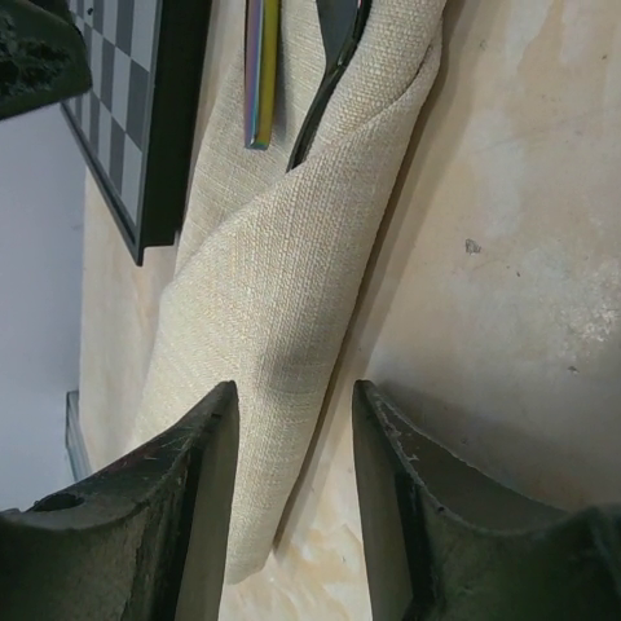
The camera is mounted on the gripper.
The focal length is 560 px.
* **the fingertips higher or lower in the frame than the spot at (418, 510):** higher
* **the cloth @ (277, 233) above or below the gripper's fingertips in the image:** above
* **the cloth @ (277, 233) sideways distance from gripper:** left: 0.4 centimeters
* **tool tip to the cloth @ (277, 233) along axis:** 2.2 centimeters
